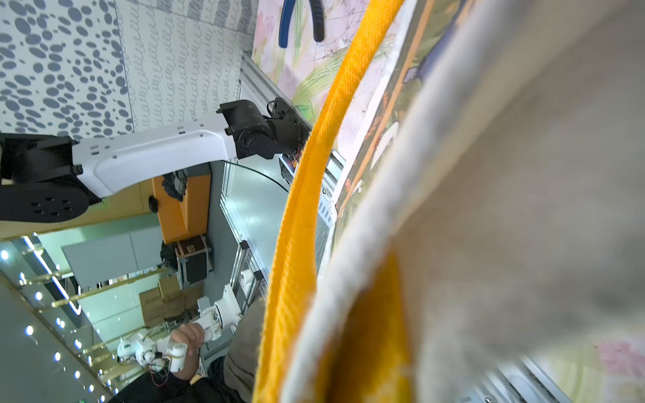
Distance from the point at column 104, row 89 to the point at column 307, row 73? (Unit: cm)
44.9 centimetres.
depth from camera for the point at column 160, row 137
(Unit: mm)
324 millimetres.
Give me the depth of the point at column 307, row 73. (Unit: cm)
42.6 centimetres.
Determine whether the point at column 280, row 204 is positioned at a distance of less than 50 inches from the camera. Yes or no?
Yes.
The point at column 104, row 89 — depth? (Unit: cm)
48.8 centimetres.
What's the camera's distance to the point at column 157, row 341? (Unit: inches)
28.6 inches.
